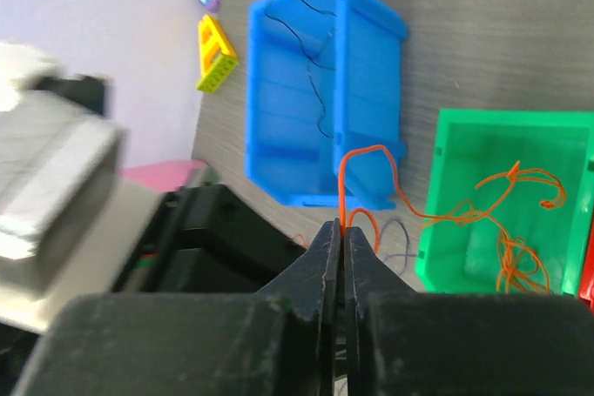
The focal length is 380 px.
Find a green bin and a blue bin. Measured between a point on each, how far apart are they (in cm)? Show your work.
Green bin: at (451, 245), depth ≈ 35.0 cm
Blue bin: at (302, 134), depth ≈ 48.8 cm
Gap in the image plane ≈ 19.8 cm
Depth gap = 48.8 - 35.0 = 13.8 cm
Total distance = √(gap in the image plane² + depth gap²) = √(19.8² + 13.8²) = 24.1 cm
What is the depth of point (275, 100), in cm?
45.7
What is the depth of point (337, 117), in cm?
34.3
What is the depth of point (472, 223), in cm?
37.0
